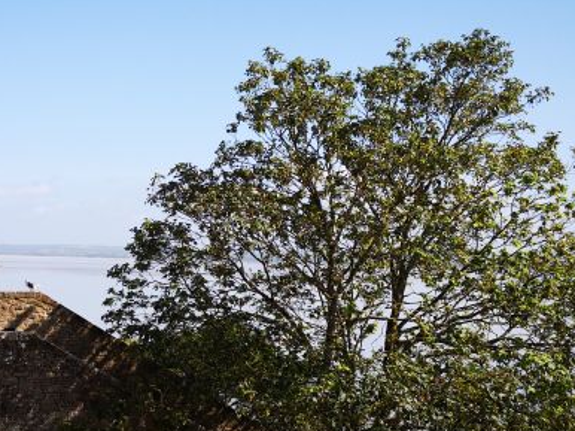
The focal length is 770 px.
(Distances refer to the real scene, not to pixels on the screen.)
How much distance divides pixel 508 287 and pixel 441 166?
7.69 feet

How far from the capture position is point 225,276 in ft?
49.0

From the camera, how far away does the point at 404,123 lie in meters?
15.2

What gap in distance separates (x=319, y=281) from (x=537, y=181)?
4.21 metres

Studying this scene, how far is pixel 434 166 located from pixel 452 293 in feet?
7.28

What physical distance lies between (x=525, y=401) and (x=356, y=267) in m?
3.32

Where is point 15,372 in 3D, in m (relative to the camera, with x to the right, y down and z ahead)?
(-5.28, 3.07, 14.57)

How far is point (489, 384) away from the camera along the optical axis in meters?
13.0

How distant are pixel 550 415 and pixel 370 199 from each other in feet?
14.5

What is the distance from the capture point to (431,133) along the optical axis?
50.8ft

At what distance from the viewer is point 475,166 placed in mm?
14695

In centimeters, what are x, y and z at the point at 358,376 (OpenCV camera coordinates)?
(108, 259, 1310)

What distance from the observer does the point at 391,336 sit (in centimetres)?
1462

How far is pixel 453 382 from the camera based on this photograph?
13.0 m

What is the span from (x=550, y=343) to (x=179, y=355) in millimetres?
6277

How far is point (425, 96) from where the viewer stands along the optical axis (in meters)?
15.4

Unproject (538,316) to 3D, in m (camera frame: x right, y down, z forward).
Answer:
(4.07, 1.65, 13.90)

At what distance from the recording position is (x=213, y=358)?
13.9m
